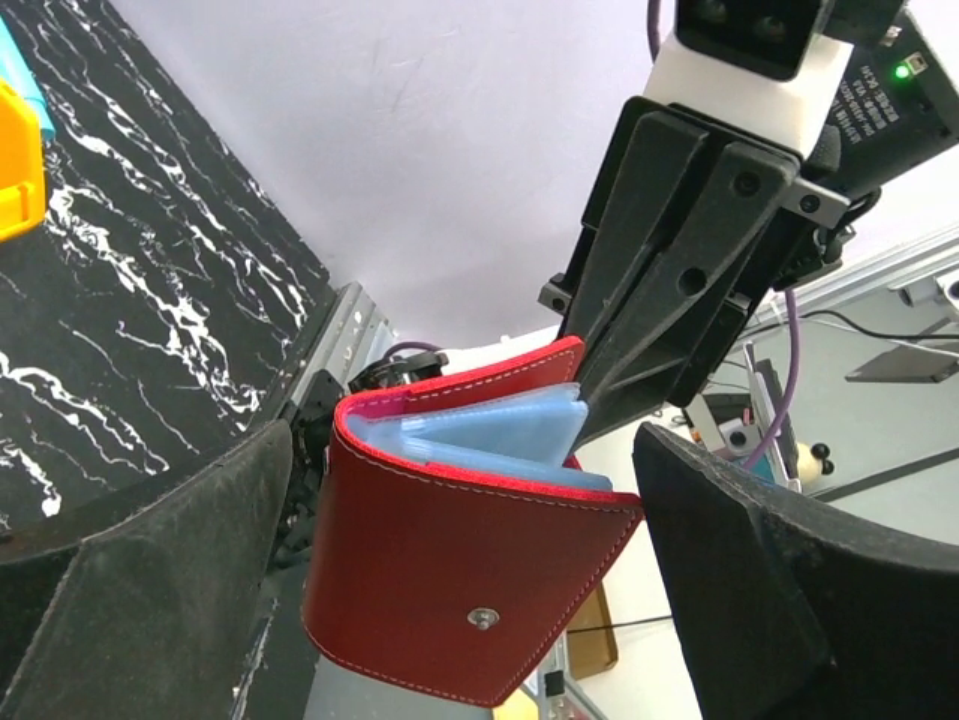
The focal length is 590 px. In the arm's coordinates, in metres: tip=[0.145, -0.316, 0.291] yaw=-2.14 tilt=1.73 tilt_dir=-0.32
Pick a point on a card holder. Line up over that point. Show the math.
Card holder: at (451, 570)
Where the gripper would land: (461, 436)
Error right in the image ≈ 0.010 m
Error up in the image ≈ -0.030 m
Image right, in the arm's axes = (cos(yaw), sin(yaw)) = (cos(-2.14), sin(-2.14)) = (-0.539, -0.842)
Image up, in the arm's axes = (-sin(yaw), cos(yaw)) = (0.842, -0.539)
Move = error right × image right + error up × image up = 0.010 × (-0.539, -0.842) + (-0.030) × (0.842, -0.539) = (-0.031, 0.008) m
New position = tip + move = (0.145, -0.316) + (-0.031, 0.008) = (0.114, -0.308) m
Length of the move = √((-0.031)² + 0.008²) = 0.032 m
Lined up to begin with (within 0.02 m)? 0.032 ≥ 0.02, so no
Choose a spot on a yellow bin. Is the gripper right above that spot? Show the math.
Yellow bin: at (27, 146)
Where the gripper would land: (461, 436)
Error right in the image ≈ -0.150 m
Error up in the image ≈ 0.227 m
Image right, in the arm's axes = (cos(yaw), sin(yaw)) = (cos(-2.14), sin(-2.14)) = (-0.539, -0.842)
Image up, in the arm's axes = (-sin(yaw), cos(yaw)) = (0.842, -0.539)
Move = error right × image right + error up × image up = -0.150 × (-0.539, -0.842) + 0.227 × (0.842, -0.539) = (0.272, 0.004) m
New position = tip + move = (0.145, -0.316) + (0.272, 0.004) = (0.417, -0.312) m
Length of the move = √(0.272² + 0.004²) = 0.272 m
Lined up (within 0.02 m)? 0.272 ≥ 0.02, so no
